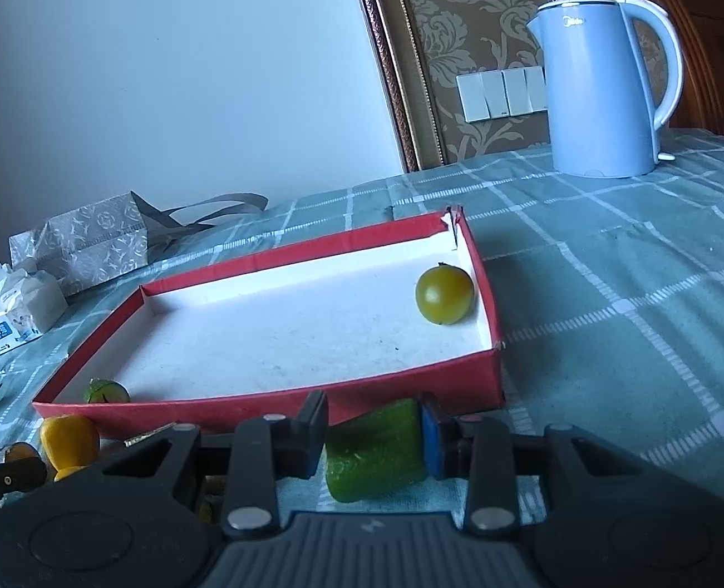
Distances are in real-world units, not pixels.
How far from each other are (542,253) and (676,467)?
8.22 inches

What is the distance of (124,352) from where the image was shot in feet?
1.092

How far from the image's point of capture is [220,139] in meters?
0.745

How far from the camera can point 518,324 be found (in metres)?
0.235

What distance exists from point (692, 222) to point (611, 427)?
0.260 metres

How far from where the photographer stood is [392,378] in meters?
0.171

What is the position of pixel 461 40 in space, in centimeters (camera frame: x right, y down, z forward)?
(17.6, -45.5, 62.9)

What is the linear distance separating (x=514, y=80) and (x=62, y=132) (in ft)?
3.178

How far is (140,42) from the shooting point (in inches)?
25.45

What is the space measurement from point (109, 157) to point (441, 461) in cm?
93.1

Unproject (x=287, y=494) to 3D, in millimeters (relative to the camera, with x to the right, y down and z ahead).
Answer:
(-33, 88, 166)

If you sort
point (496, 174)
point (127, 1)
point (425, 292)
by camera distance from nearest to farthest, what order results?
point (425, 292) → point (496, 174) → point (127, 1)

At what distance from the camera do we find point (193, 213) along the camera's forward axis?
66.5 centimetres

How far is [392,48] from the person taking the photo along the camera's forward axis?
0.629 meters

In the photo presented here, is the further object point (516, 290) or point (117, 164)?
point (117, 164)

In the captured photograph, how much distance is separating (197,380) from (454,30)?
27.44 inches

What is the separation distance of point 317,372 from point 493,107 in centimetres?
64.0

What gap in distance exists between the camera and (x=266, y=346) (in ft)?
0.928

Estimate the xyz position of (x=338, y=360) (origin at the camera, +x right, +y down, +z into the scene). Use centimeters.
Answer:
(-1.4, 4.0, 24.9)

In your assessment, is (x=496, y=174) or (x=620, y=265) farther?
(x=496, y=174)

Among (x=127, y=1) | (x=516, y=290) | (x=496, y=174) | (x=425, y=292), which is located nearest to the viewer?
(x=425, y=292)

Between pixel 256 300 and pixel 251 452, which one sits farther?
pixel 256 300

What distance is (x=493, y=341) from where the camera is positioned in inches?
6.73
